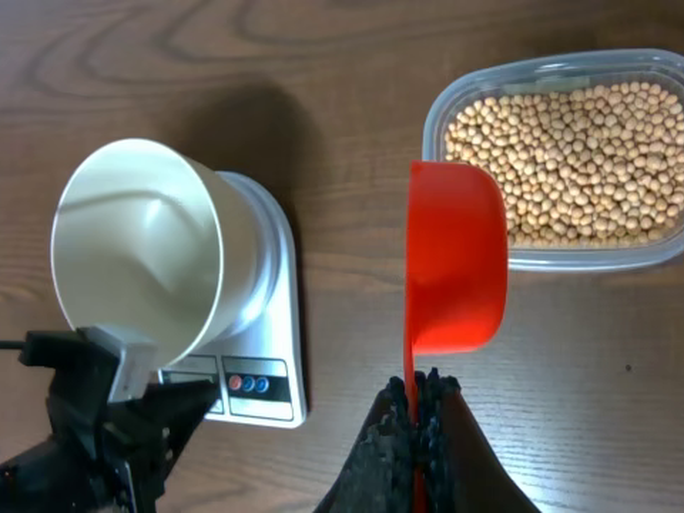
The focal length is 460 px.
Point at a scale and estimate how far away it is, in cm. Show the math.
Pixel: (248, 361)
Opposite edges: (224, 421), (284, 214)
Size in pixels = sqrt((284 - 224)**2 + (421 - 214)**2) = 216 px
Physical size ~ 19.6 cm
Depth = focal length * physical size / size in pixels = 460 * 19.6 / 216 = 41.7 cm
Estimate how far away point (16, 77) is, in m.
0.521
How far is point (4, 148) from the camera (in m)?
0.532
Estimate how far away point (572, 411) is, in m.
0.329
